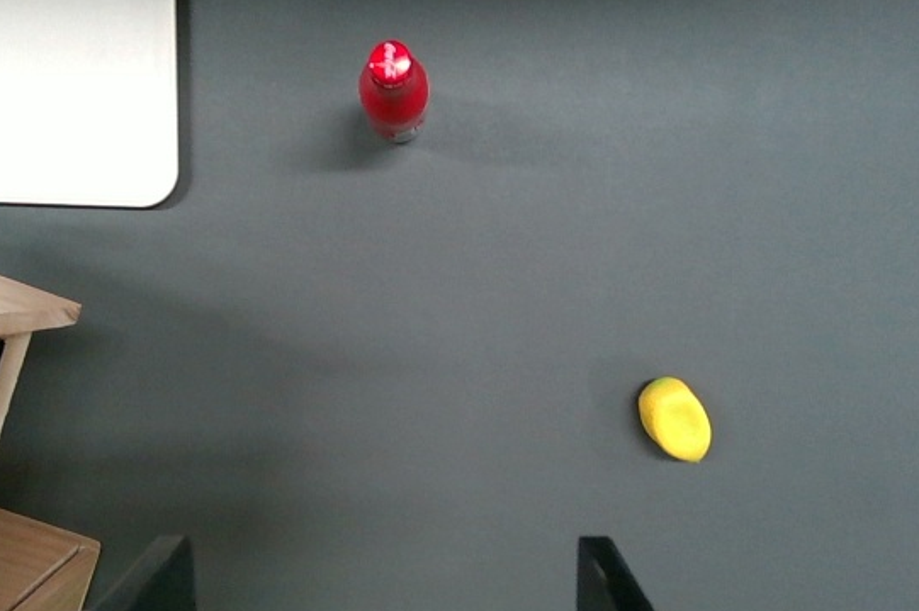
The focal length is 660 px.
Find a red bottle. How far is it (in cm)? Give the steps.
Position in the image: (394, 87)
Edges: (359, 90), (428, 90)
Size in the image = 428 - 359 = 69 px
Actual size ~ 5.1 cm
Distance from the camera = focal length * actual size / size in the image = 660 * 5.1 / 69 = 48.8 cm
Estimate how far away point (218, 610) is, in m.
0.655
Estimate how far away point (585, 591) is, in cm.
13.9
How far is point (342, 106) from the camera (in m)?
0.593
